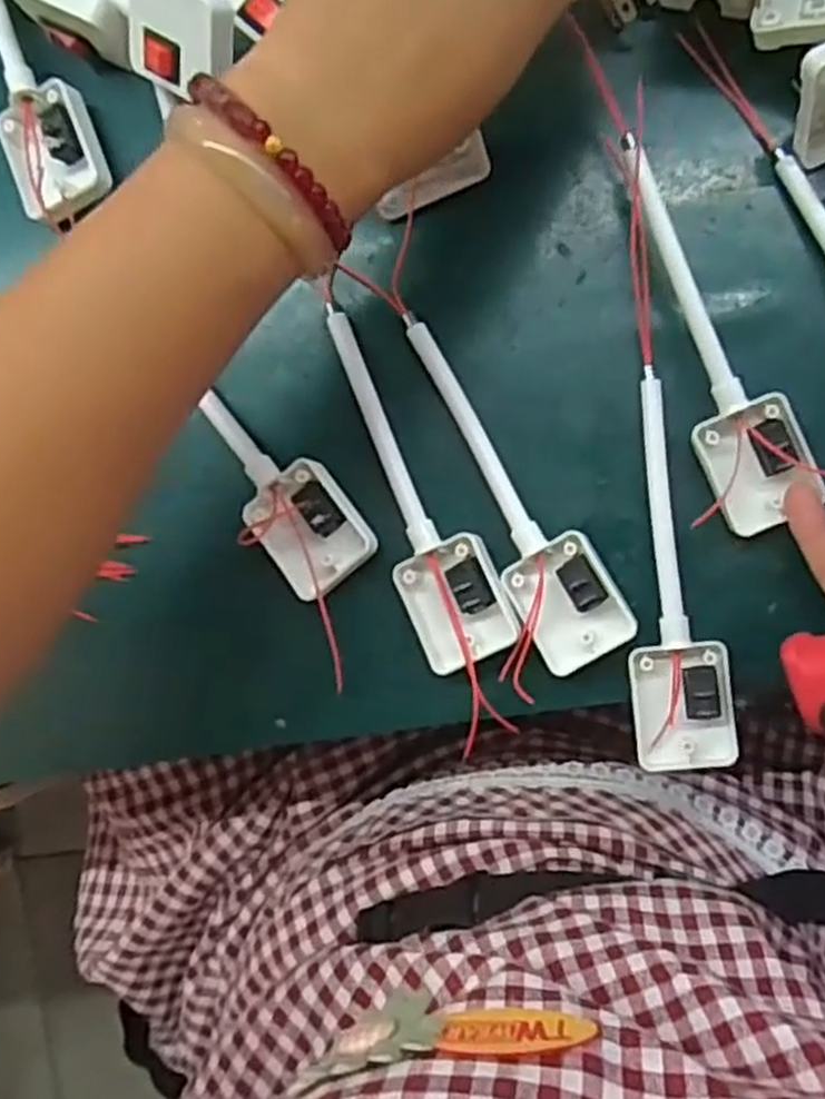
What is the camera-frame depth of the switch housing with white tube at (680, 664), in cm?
33.8
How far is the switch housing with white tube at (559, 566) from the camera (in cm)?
34.0
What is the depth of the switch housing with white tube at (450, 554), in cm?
34.2
